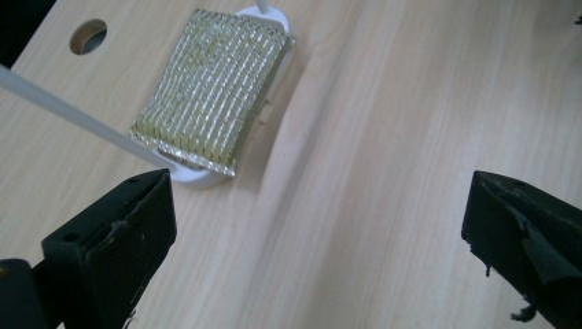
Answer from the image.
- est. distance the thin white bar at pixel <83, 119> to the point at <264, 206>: 13 centimetres.
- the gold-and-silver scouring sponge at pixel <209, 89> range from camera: 23 centimetres.
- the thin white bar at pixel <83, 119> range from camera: 15 centimetres.
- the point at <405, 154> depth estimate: 22 centimetres.
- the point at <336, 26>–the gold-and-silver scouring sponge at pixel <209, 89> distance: 13 centimetres.
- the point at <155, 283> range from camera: 23 centimetres.
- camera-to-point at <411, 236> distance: 20 centimetres.
